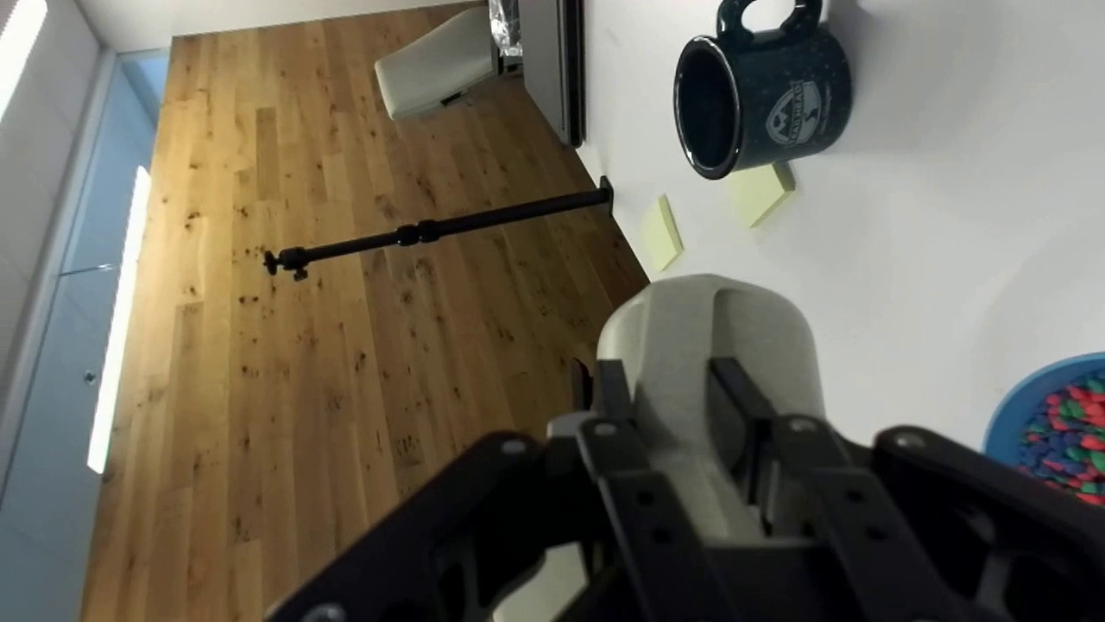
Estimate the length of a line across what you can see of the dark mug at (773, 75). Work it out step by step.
True span ≈ 12.5 cm
Edges: (674, 101), (845, 57)
Apparent span = √((845 - 674)² + (101 - 57)²) = 177 px
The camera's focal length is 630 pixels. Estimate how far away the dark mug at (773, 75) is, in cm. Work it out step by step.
Depth = focal length × true span / apparent span = 630 × 12.5 / 177 = 44.5 cm
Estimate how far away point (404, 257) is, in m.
2.08
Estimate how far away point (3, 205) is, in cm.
242.7
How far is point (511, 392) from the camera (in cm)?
180.0
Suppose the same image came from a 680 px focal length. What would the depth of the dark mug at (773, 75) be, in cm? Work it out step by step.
Depth = focal length × true span / apparent span = 680 × 12.5 / 177 = 48.0 cm
